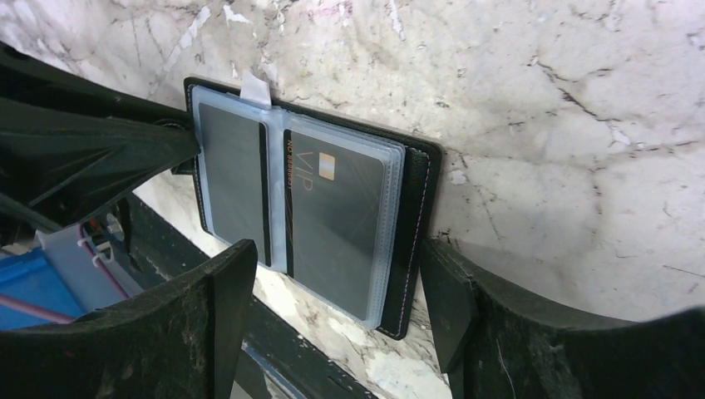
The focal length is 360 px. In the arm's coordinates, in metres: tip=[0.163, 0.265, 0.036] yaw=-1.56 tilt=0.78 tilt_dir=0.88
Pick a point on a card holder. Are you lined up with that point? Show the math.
Card holder: at (421, 151)
Where the gripper would land if lowered straight down: (361, 231)
Gap right in the picture ~ 0.024 m
Gap up in the picture ~ 0.039 m
Picture right, in the arm's axes = (cos(yaw), sin(yaw)) = (cos(-1.56), sin(-1.56)) = (0.011, -1.000)
Picture up, in the arm's axes = (-sin(yaw), cos(yaw)) = (1.000, 0.011)
Move = gap right * picture right + gap up * picture up = 0.024 * (0.011, -1.000) + 0.039 * (1.000, 0.011) = (0.039, -0.024) m
Target = tip + move = (0.163, 0.265) + (0.039, -0.024) = (0.202, 0.241) m
Distance to move = sqrt(0.039**2 + (-0.024)**2) = 0.046 m
Lined up (within 0.02 m)? 0.046 >= 0.02, so no
